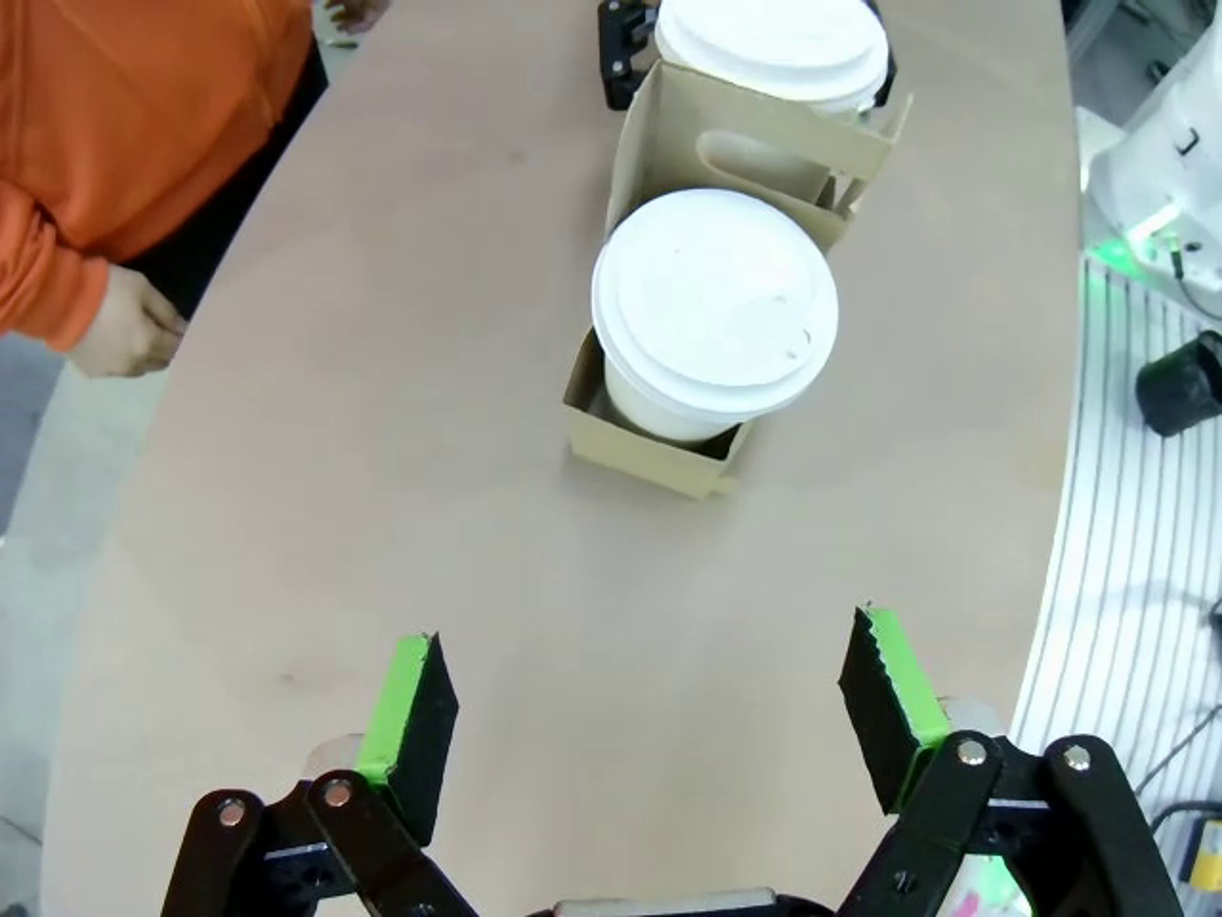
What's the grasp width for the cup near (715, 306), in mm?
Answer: 89 mm
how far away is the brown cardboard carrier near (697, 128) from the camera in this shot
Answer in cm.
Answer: 24.0 cm
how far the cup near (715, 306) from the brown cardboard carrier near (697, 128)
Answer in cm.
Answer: 7.2 cm
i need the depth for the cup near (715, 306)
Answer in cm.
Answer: 23.8 cm
